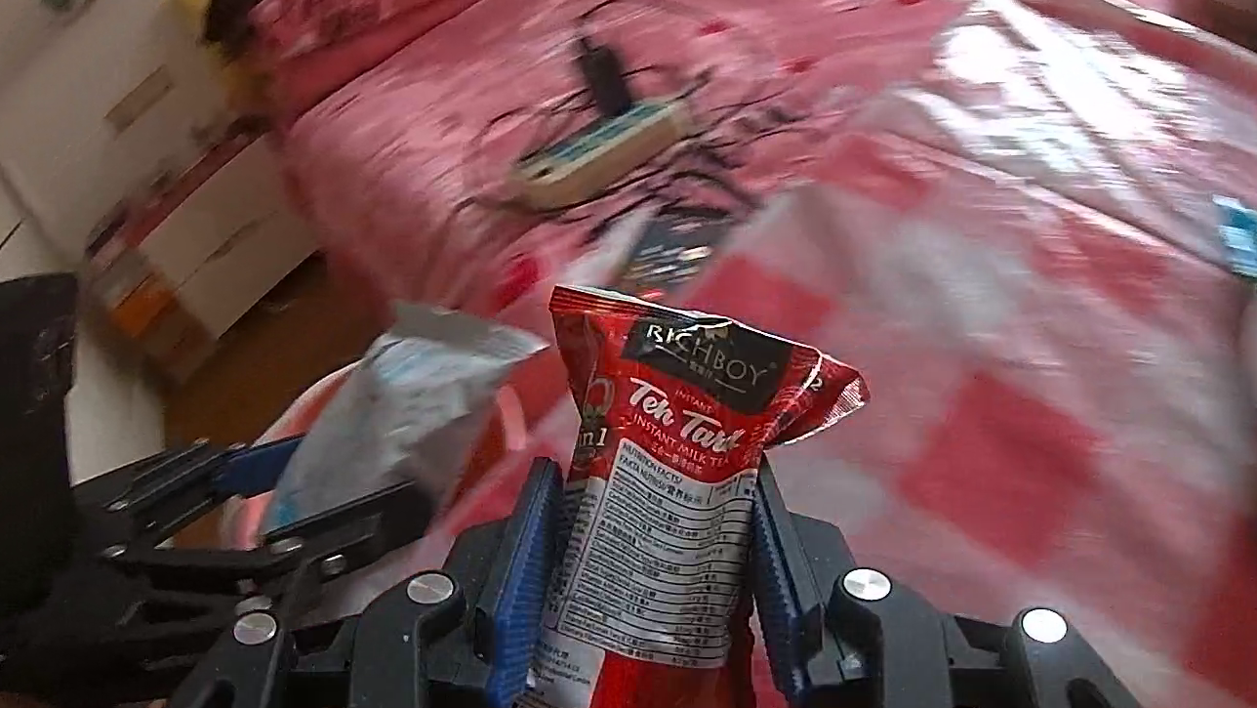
camera-to-cream power strip distance ... 50.8 cm
object length the cream power strip ... 18.3 cm
